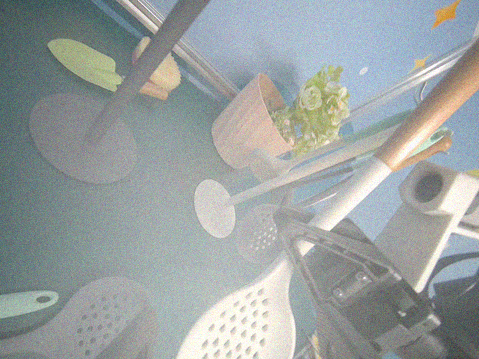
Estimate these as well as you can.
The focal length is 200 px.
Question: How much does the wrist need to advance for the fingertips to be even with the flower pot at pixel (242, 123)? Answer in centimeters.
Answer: Around 44.5 centimeters forward.

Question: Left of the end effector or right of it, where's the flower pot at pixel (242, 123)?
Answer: Right, judging by the image.

